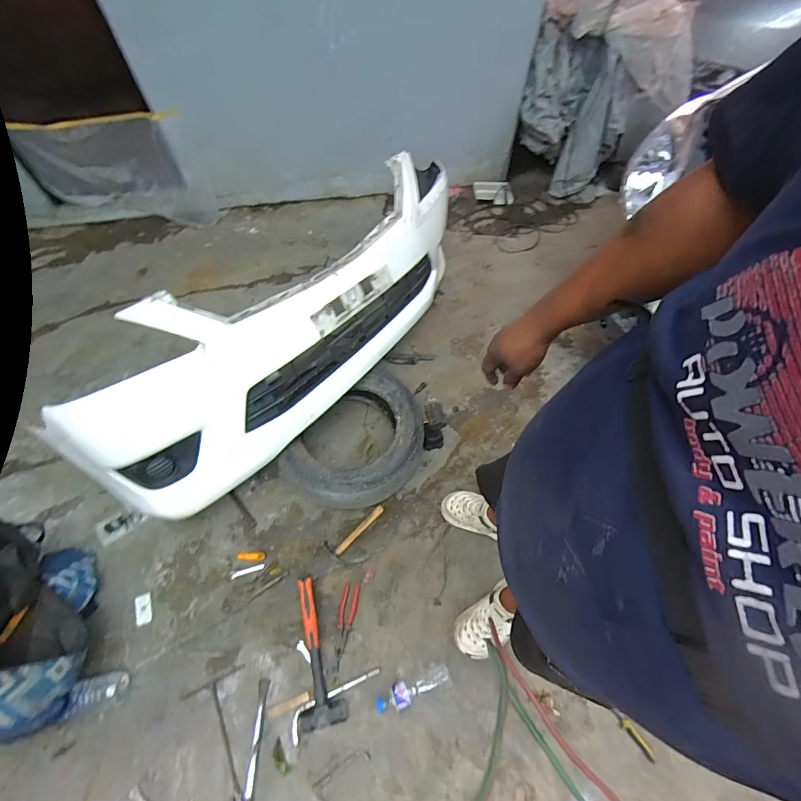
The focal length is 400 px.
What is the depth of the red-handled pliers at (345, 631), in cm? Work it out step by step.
Opposite edges: (351, 585), (338, 671)
True span across the view ≈ 26.6 cm
Span in the image = √((351 − 338)² + (671 − 585)²) = 87 px
Distance from the camera = focal length × true span / span in the image = 400 × 26.6 / 87 = 122.3 cm
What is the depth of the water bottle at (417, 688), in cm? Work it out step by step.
Opposite edges: (377, 710), (446, 666)
True span across the view ≈ 22.7 cm
Span in the image = √((446 − 377)² + (710 − 666)²) = 82 px
Distance from the camera = focal length × true span / span in the image = 400 × 22.7 / 82 = 110.7 cm
